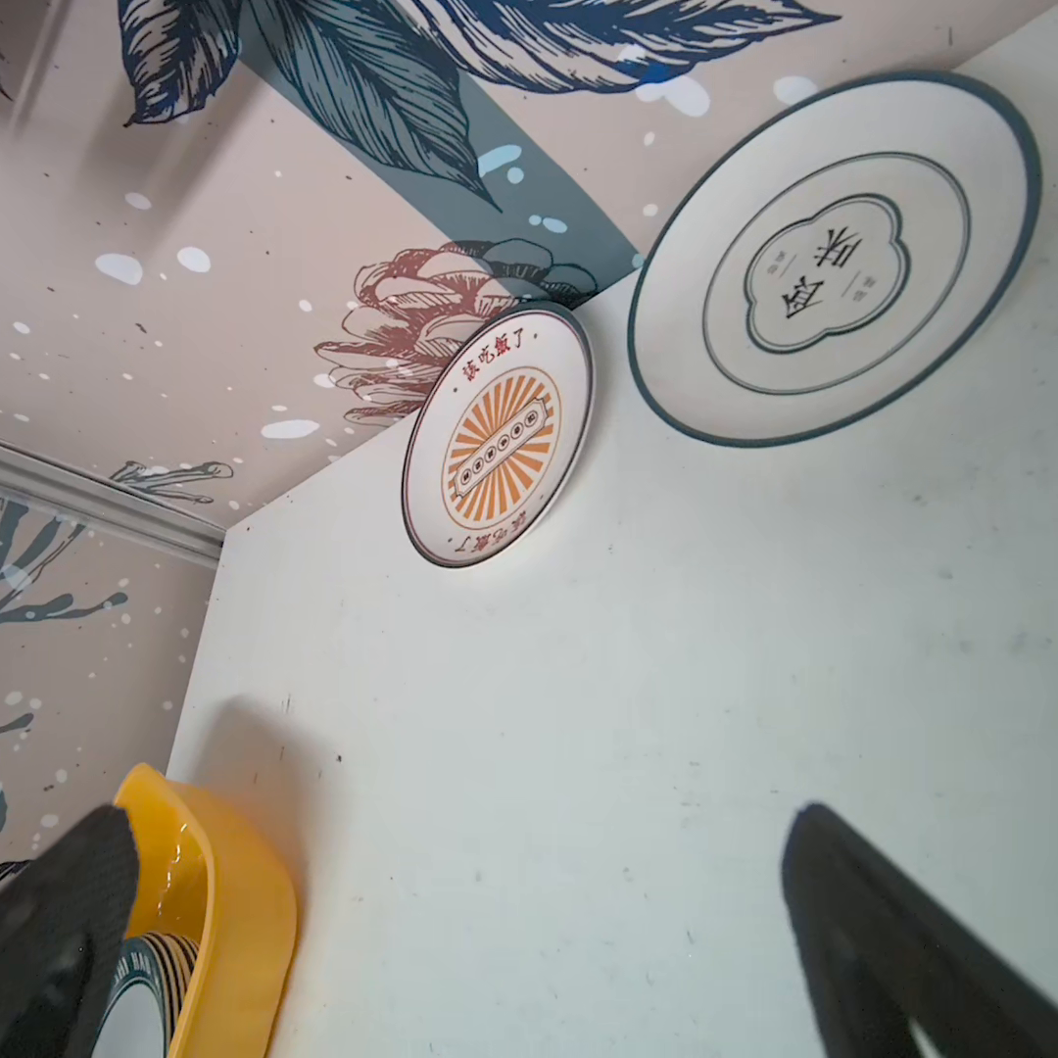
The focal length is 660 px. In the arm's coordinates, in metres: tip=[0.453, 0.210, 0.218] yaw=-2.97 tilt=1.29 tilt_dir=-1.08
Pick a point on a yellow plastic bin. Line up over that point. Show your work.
Yellow plastic bin: pixel (212, 876)
Going straight down, the gripper lands at: (947, 934)
Error right in the picture ≈ -0.353 m
Error up in the picture ≈ 0.049 m
Picture right, in the arm's axes = (cos(yaw), sin(yaw)) = (cos(-2.97), sin(-2.97)) = (-0.985, -0.171)
Picture up, in the arm's axes = (-sin(yaw), cos(yaw)) = (0.171, -0.985)
Move = error right · picture right + error up · picture up = -0.353 · (-0.985, -0.171) + 0.049 · (0.171, -0.985) = (0.356, 0.012) m
Goal = tip + move = (0.453, 0.210) + (0.356, 0.012) = (0.809, 0.222) m
Distance to move = √(0.356² + 0.012²) = 0.356 m
Already lined up (within 0.02 m)? 0.356 ≥ 0.02, so no
